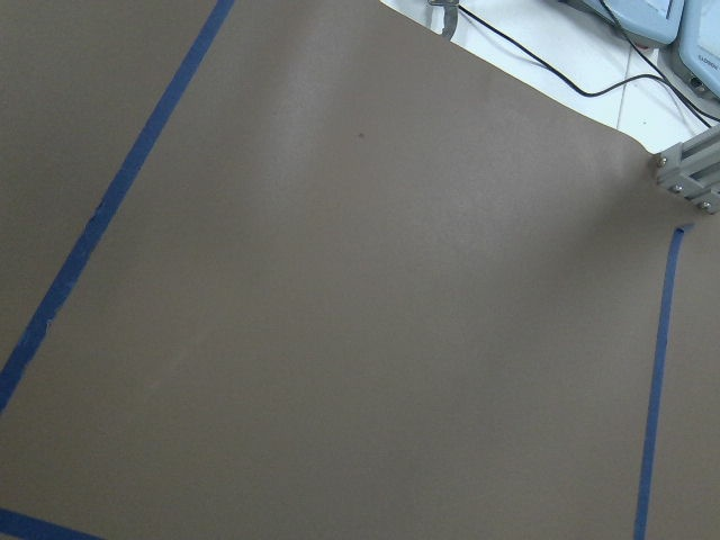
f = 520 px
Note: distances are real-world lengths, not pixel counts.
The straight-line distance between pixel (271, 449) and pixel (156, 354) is 3 in.
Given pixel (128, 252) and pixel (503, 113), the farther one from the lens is pixel (503, 113).
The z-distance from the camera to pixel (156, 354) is 11 in.
